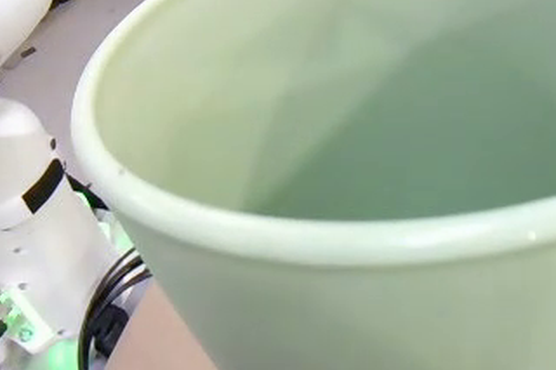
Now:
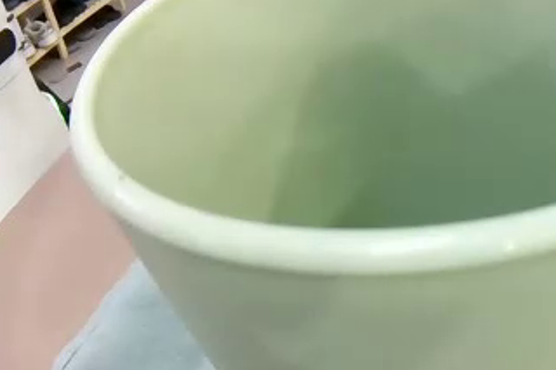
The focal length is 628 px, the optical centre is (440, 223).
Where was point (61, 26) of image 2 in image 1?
hidden
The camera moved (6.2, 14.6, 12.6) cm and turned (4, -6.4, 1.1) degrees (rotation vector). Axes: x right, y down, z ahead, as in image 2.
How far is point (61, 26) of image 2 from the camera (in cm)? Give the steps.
In image 1: hidden, so can't triangulate
Estimated depth ≈ 246.4 cm
